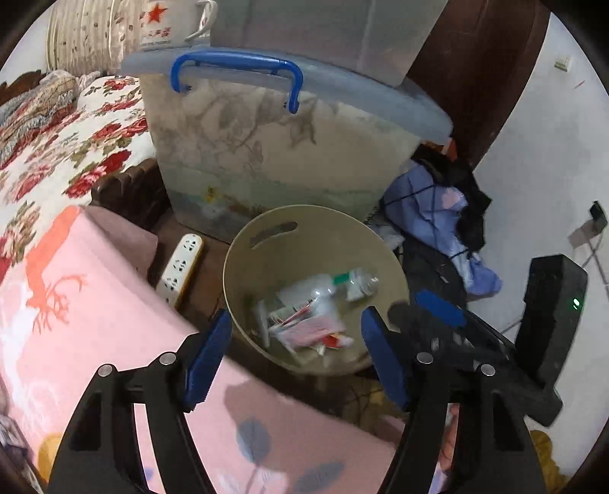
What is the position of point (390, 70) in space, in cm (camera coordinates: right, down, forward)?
(11.8, -23.9, 21.4)

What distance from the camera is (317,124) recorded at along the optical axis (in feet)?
0.742

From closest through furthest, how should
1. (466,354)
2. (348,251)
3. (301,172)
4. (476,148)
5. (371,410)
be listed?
(466,354)
(301,172)
(348,251)
(371,410)
(476,148)

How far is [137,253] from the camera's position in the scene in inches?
14.27

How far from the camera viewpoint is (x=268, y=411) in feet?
0.495

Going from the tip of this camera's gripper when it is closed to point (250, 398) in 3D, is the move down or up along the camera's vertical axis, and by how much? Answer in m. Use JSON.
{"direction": "down", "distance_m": 0.076}

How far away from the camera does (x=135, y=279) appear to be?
195mm

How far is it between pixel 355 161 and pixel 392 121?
76 millimetres

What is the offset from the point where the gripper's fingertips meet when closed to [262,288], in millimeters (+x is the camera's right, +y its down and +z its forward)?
(-55, 16, 227)

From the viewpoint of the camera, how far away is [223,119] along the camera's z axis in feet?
0.813

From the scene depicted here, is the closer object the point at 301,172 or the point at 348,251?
the point at 301,172

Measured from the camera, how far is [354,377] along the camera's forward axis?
15.78 inches

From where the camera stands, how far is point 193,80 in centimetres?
18.9

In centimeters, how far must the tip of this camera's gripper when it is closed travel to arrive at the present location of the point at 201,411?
11.6

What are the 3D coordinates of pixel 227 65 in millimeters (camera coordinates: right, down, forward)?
(-70, -184, 163)

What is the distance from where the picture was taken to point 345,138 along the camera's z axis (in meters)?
0.234

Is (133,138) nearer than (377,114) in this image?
No

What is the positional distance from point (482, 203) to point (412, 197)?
37.2cm

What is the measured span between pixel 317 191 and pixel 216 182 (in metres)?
0.163

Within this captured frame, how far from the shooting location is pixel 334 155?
0.840ft

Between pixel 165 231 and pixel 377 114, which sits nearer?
pixel 377 114

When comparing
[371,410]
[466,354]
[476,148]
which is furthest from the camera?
[476,148]

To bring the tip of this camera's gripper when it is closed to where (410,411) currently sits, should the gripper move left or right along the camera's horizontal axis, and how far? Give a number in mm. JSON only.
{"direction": "right", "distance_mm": 34}

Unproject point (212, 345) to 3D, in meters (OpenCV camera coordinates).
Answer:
(-0.035, 0.037, 0.086)

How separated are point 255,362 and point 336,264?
226mm

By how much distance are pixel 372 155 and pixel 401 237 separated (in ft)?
1.280

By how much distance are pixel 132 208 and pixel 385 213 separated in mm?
596
